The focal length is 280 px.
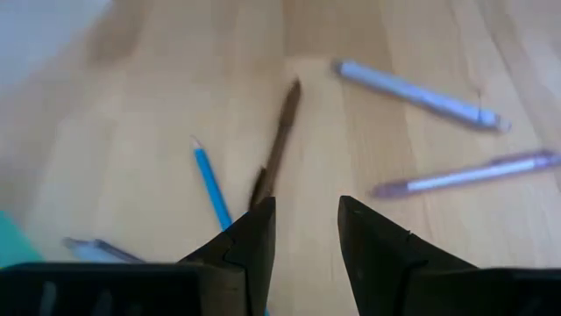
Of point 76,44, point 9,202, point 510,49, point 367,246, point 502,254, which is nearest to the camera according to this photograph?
point 367,246

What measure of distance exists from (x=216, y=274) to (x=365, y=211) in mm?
62

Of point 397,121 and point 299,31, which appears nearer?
point 397,121

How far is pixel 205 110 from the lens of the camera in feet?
0.773

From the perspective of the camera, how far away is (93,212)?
203 mm

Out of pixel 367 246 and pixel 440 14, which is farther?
pixel 440 14

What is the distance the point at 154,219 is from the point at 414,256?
0.599 ft

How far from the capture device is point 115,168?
21.7cm

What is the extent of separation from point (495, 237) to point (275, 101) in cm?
18.3

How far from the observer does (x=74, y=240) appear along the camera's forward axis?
19.5 cm

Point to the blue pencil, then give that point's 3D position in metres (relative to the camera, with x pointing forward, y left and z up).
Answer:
(210, 184), at (0.204, 0.052, -0.017)

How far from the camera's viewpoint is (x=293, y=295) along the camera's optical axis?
0.573 ft

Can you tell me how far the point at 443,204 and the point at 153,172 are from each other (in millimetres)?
210

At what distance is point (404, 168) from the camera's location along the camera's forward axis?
0.676 ft

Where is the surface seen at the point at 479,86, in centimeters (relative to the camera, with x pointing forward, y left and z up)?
(23.3, -16.3, 6.2)

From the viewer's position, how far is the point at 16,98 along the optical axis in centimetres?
24.9

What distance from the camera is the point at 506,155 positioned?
0.207 m

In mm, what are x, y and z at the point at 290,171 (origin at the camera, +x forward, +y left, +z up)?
(209, -5, -8)
